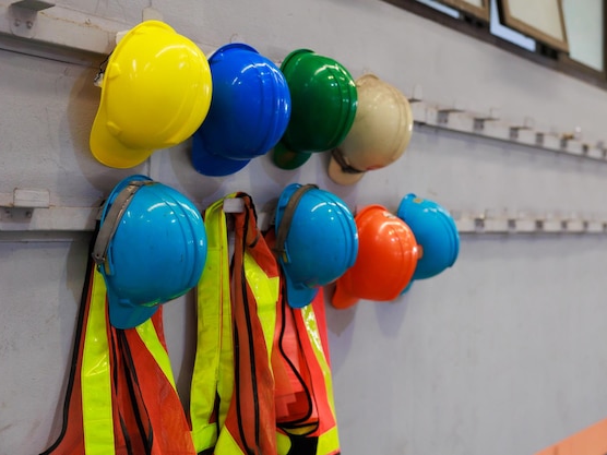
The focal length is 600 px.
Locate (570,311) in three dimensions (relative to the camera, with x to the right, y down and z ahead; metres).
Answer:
(1.03, 0.32, 2.28)

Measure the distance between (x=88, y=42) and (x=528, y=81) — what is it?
5.17ft

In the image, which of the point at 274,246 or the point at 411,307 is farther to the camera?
the point at 411,307

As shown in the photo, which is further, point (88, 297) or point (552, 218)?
point (552, 218)

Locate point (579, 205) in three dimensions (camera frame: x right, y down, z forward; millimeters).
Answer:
(1096, -87, 2351)

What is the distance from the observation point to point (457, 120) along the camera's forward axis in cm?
170

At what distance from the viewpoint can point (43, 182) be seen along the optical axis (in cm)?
97

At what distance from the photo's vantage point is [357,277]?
1.37 metres

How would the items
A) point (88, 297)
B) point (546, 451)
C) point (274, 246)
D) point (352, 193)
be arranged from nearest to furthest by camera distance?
point (88, 297) → point (274, 246) → point (352, 193) → point (546, 451)

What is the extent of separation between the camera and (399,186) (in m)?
1.60

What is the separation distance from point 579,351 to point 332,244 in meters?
1.61

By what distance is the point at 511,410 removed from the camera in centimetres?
198

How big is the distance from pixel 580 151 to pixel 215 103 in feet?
5.62

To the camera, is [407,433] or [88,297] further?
[407,433]

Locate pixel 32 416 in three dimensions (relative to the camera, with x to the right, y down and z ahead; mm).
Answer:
(-442, 308, 975)

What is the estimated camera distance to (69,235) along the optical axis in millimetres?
1006

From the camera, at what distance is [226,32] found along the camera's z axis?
1.21 metres

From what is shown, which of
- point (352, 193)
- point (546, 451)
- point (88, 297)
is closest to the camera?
point (88, 297)

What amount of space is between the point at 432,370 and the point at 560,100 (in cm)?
118

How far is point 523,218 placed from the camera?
1986 millimetres

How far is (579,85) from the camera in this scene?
2.32 metres

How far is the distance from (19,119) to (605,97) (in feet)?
7.65

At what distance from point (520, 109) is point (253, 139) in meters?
1.30
